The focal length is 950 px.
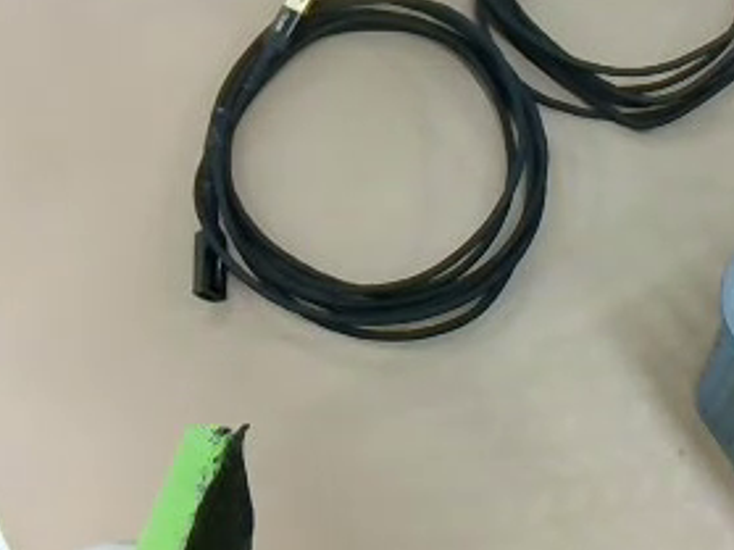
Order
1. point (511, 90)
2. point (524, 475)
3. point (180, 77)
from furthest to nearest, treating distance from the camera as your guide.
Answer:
point (180, 77), point (511, 90), point (524, 475)

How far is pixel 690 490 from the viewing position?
378 millimetres

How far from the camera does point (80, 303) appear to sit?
446 millimetres

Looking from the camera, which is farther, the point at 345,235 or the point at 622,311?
the point at 345,235

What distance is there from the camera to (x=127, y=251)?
451mm

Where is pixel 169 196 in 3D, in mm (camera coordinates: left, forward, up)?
(97, 458, 37)

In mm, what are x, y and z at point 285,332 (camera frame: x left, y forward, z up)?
(37, 427, -26)

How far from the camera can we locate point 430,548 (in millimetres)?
387

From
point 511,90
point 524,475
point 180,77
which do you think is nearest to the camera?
point 524,475

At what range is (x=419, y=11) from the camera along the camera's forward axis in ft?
1.50

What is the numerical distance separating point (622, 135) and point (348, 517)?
0.21m

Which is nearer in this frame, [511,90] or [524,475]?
[524,475]

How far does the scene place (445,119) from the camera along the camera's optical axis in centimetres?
45.0

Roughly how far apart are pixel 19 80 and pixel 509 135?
0.884ft

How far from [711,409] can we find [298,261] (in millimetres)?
189

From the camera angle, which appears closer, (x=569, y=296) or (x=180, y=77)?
(x=569, y=296)

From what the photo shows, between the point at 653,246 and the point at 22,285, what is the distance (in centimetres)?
30.3

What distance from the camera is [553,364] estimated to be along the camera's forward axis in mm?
405

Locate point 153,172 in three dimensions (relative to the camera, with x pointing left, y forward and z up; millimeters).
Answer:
(106, 464, 49)

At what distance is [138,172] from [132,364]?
0.10 meters

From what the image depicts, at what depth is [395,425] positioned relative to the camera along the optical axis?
406mm

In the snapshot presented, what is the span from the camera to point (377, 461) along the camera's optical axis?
402 mm

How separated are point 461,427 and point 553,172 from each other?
0.413 ft
